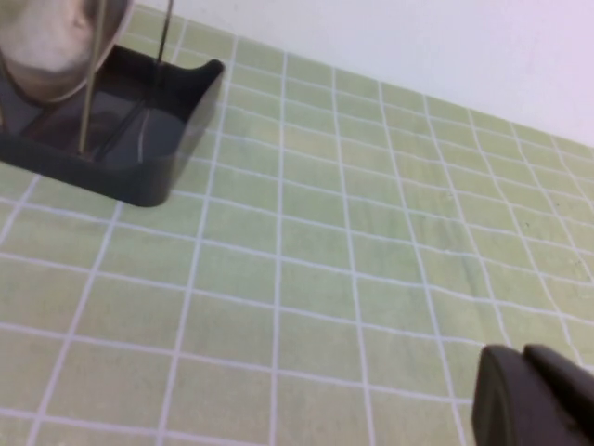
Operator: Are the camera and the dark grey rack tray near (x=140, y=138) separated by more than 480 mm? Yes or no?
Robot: no
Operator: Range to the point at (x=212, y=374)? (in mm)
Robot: approximately 272 mm
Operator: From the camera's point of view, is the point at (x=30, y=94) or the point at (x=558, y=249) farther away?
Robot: the point at (x=558, y=249)
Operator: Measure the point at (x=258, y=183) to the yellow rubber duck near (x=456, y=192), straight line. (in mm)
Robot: yellow rubber duck not found
